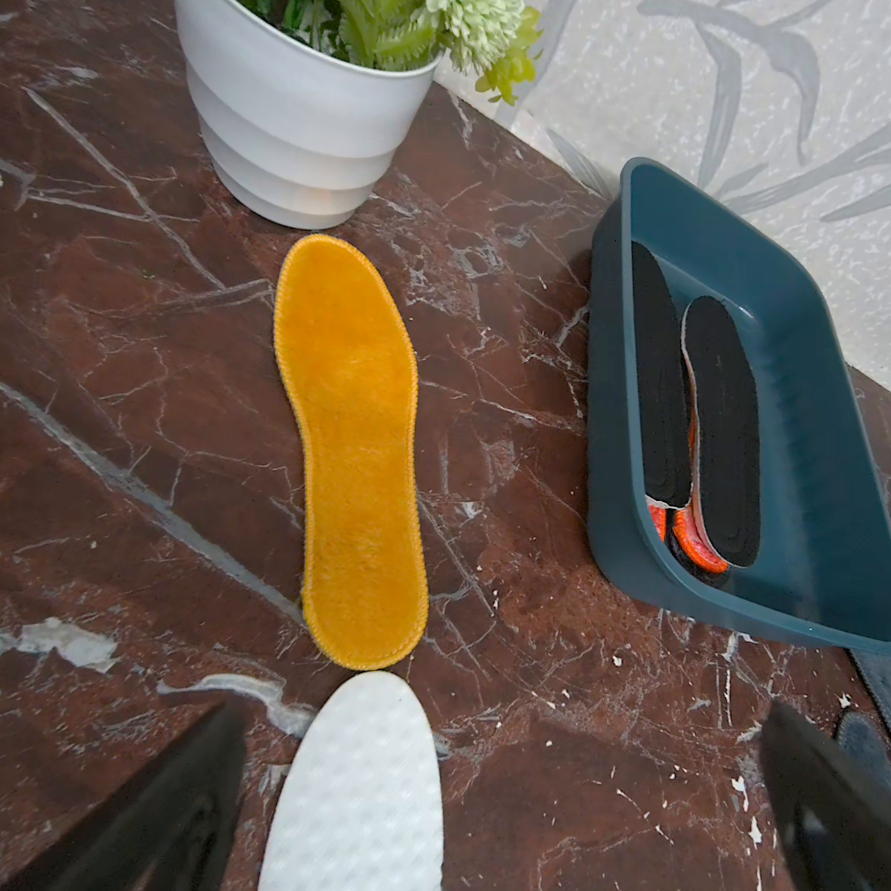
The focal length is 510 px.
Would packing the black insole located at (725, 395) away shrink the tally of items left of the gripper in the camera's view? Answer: No.
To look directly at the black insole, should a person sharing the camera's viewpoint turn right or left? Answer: Right.
